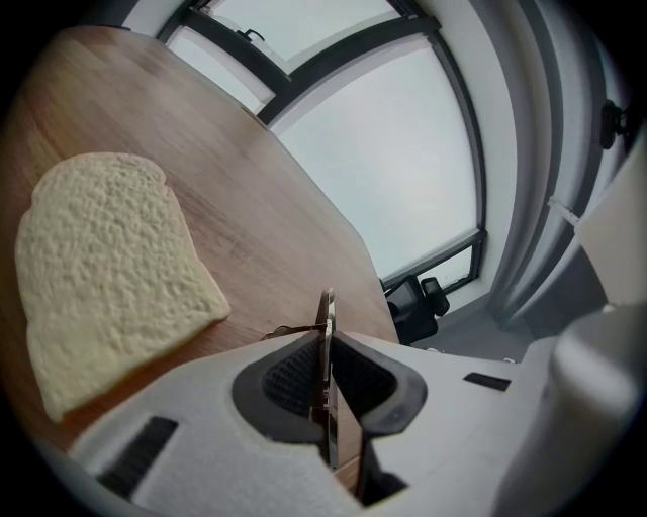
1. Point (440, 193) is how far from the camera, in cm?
It's 93.2 cm away.
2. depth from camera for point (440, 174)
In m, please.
Roughly 0.835 m from the viewpoint.
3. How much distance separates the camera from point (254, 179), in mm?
That's 205 mm.
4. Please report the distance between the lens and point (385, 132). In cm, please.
Roughly 68.9 cm.
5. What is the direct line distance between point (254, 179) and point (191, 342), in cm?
Just about 22.1 cm.
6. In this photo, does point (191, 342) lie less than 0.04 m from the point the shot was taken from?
No
